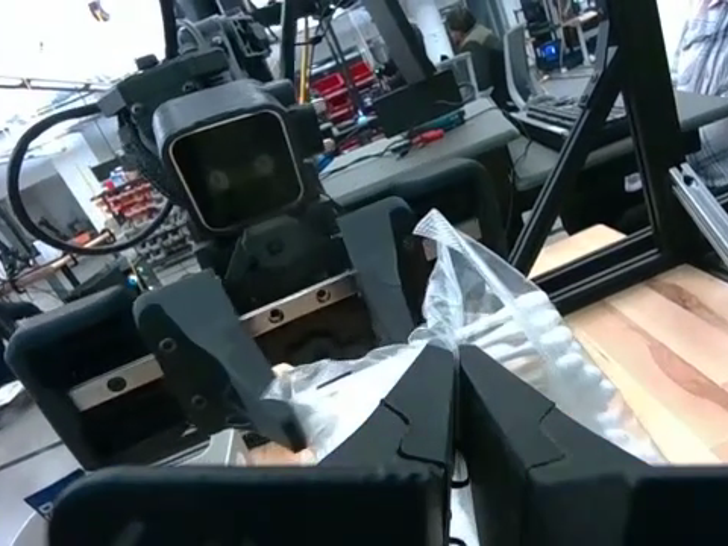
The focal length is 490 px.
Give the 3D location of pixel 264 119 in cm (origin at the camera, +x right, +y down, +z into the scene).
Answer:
(-3.5, -5.5, 18.1)

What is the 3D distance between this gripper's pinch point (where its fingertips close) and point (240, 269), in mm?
111

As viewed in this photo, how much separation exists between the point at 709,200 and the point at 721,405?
216mm

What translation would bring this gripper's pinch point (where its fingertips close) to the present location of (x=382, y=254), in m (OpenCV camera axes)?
(-0.013, -0.027, 0.066)

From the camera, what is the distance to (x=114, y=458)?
0.190 m

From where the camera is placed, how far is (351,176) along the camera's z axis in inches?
38.66

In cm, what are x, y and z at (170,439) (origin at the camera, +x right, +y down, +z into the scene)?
(-7.3, 6.4, 19.3)

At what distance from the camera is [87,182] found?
3645 millimetres

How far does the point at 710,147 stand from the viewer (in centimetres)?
110.4

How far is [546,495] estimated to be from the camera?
2.06 inches

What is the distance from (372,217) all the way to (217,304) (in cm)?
6.1

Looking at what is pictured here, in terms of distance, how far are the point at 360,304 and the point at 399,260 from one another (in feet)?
0.093

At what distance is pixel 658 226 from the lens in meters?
0.487

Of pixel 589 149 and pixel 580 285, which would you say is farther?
pixel 580 285

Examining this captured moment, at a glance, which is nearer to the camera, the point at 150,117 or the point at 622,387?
the point at 150,117

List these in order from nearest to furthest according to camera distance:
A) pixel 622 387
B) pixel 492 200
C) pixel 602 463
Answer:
pixel 602 463
pixel 492 200
pixel 622 387

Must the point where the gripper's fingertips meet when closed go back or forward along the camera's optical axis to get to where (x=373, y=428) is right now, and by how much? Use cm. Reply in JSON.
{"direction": "back", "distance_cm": 4.1}

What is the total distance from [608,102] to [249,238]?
40.1 centimetres

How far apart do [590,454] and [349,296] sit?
142 millimetres

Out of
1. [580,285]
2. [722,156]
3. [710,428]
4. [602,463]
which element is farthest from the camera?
[722,156]

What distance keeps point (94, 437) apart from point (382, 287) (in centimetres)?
11.9

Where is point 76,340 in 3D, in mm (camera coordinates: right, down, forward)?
(-98, 23, 177)

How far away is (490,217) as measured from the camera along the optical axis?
0.206m

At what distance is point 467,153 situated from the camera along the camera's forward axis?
782 mm

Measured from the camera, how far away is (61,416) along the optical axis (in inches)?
7.04

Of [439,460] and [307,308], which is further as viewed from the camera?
[307,308]

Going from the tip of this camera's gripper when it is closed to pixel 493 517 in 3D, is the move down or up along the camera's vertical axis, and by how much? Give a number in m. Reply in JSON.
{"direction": "down", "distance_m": 0.018}
